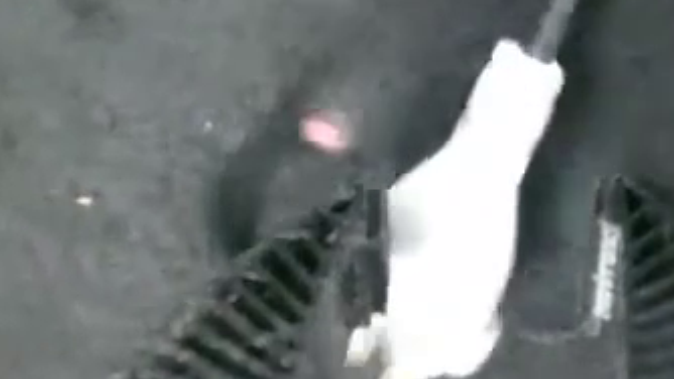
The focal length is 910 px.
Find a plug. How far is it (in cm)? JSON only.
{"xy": [451, 230], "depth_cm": 11.9}
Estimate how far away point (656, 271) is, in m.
0.11
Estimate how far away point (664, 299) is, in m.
0.10
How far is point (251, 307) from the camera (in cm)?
10.2
